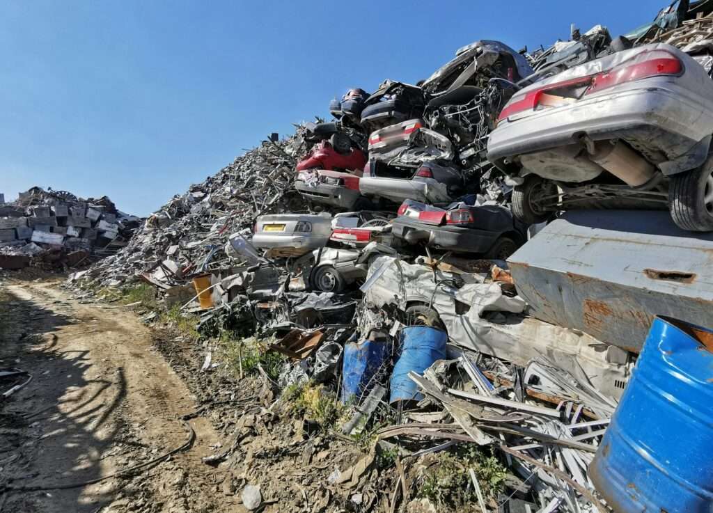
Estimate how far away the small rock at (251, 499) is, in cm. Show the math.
Edge pixels: (251, 484), (251, 511)
Physical span ≈ 20.2 cm
Apparent span = 511 - 484 = 27 px
Focal length ≈ 380 px
Depth = focal length · physical span / apparent span = 380 · 20.2 / 27 = 284.3 cm
